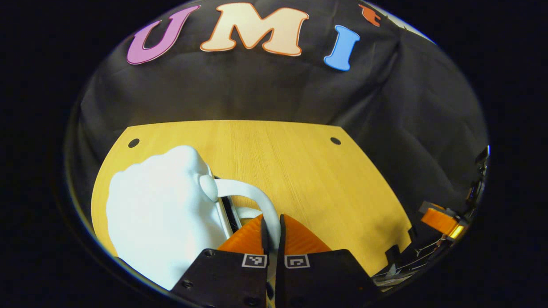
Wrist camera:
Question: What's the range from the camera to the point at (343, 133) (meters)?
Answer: 0.684

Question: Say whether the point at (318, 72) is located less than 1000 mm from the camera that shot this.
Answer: yes

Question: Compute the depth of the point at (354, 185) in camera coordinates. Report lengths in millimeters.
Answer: 417

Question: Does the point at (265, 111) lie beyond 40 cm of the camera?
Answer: yes

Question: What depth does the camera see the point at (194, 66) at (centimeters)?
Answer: 35.7

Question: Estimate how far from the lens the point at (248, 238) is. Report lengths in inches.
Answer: 3.5

